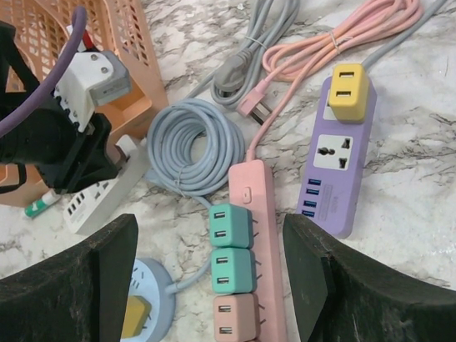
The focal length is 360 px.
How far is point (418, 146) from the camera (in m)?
0.341
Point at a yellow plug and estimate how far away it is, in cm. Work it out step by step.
Location: (346, 95)
Opposite edges: (345, 121), (352, 63)
Apparent size = √((352 − 345)² + (121 − 63)²) = 58 px
Real size ≈ 5.1 cm
Depth = focal length × real size / apparent size = 360 × 5.1 / 58 = 31.7 cm
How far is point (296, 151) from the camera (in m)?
0.401
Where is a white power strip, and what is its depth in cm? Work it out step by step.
Location: (93, 203)
Opposite edges: (72, 231), (140, 146)
Apparent size = √((140 − 72)² + (231 − 146)²) = 109 px
Real size ≈ 15.7 cm
Depth = focal length × real size / apparent size = 360 × 15.7 / 109 = 51.9 cm
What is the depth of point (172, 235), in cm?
45.9
